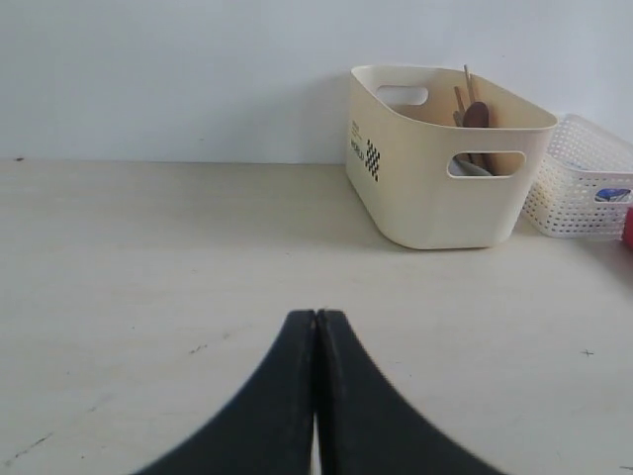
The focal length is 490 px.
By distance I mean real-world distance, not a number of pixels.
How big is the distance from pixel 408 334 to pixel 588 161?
450mm

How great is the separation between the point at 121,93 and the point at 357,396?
24.28 inches

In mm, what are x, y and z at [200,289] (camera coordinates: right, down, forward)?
(-102, 66, 436)

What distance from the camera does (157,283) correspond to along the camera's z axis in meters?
0.440

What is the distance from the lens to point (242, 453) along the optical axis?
0.062 m

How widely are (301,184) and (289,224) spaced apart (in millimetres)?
108

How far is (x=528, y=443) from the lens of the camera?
1.070 feet

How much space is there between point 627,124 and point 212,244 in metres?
0.667

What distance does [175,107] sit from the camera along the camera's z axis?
63.3 centimetres

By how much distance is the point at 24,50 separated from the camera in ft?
1.872

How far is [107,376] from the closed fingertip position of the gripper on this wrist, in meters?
0.281

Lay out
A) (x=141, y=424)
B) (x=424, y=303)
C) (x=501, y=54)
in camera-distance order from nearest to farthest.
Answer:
1. (x=141, y=424)
2. (x=424, y=303)
3. (x=501, y=54)

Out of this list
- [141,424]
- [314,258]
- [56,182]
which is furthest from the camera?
[56,182]

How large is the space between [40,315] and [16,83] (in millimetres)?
337

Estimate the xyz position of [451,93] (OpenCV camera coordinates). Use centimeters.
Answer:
(18.8, -16.9, 67.3)

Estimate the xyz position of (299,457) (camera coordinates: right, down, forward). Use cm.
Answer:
(-0.2, 3.0, 6.2)

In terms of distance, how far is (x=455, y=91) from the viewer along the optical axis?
0.669 m

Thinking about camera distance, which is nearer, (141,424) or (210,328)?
(141,424)

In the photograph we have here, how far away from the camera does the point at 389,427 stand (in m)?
0.070

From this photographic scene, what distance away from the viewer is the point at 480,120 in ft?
1.983

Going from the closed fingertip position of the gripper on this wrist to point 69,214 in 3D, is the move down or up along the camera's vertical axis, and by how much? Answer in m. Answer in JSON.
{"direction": "up", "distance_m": 0.034}

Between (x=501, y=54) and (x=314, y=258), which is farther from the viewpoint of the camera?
(x=501, y=54)

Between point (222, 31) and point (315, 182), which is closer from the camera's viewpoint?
point (222, 31)

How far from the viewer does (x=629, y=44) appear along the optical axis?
689 millimetres

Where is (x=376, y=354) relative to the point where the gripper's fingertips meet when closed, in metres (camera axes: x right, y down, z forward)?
(0.047, 0.077, 0.264)

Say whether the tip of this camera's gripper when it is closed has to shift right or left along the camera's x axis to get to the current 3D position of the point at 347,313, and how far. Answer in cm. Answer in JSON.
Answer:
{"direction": "right", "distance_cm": 2.7}

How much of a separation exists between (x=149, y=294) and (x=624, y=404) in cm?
38.4
